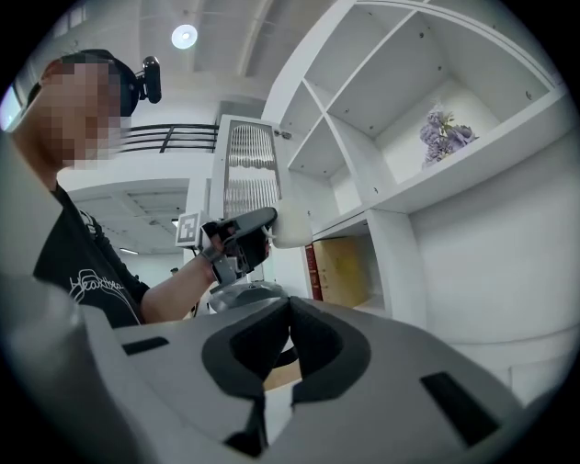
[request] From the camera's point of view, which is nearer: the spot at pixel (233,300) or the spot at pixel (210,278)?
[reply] The spot at pixel (210,278)
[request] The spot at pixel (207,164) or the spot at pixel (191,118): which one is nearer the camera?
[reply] The spot at pixel (207,164)
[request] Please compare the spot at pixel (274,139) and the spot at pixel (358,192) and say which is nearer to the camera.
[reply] The spot at pixel (358,192)
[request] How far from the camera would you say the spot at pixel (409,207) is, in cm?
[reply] 27.9 cm
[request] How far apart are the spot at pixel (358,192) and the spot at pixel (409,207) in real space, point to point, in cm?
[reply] 15.3 cm
